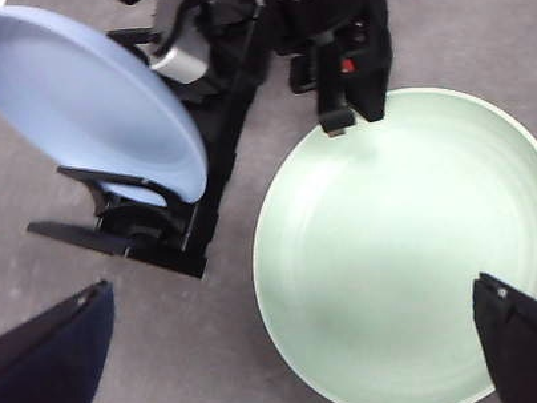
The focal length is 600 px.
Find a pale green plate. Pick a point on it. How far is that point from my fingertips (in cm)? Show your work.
Where the fingertips would meet: at (294, 297), depth ≈ 13.3 cm
Pale green plate: at (383, 220), depth ≈ 39.3 cm
Forward = object depth - fingertip depth = 39.3 - 13.3 = 26.0 cm
Right of the fingertips ≈ 5.8 cm
Down from the fingertips ≈ 0.2 cm
Total distance = √(forward² + right² + down²) = √(26.0² + 5.8² + 0.2²) = 26.6 cm
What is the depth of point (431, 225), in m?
0.375
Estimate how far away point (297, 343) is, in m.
0.382
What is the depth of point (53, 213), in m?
0.583
